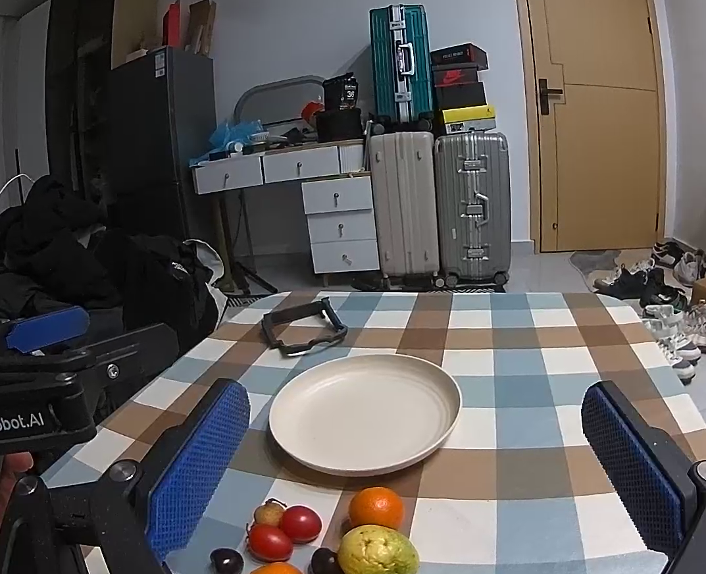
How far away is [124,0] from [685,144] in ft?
12.307

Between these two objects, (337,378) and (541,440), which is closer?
(541,440)

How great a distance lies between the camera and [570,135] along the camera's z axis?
2.022 meters

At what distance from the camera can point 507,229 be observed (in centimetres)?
183.4

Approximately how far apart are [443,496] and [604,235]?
97.65 inches

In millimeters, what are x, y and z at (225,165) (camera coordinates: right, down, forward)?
(-684, -621, 1978)

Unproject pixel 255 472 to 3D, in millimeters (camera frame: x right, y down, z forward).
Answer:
(-99, 177, 354)

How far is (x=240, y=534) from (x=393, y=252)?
1.775 meters

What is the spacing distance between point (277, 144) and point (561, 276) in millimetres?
1683

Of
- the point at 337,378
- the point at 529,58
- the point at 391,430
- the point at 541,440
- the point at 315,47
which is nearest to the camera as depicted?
the point at 541,440

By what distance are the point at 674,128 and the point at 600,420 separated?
278.8 cm

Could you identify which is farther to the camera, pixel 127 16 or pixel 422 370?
pixel 127 16

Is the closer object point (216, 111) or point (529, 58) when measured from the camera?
point (529, 58)

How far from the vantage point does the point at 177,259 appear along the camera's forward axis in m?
1.095

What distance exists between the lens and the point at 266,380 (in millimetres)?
516

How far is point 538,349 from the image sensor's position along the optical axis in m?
0.492

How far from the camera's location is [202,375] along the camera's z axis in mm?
543

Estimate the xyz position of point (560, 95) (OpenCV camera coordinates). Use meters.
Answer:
(1.184, -1.138, 1.951)

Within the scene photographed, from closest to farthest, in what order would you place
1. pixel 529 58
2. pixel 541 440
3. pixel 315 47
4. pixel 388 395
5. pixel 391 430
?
1. pixel 541 440
2. pixel 391 430
3. pixel 388 395
4. pixel 529 58
5. pixel 315 47

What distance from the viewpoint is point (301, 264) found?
8.230ft

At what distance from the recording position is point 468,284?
193.9cm

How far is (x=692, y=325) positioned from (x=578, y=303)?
3.135 feet

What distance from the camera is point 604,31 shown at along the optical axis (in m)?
1.724
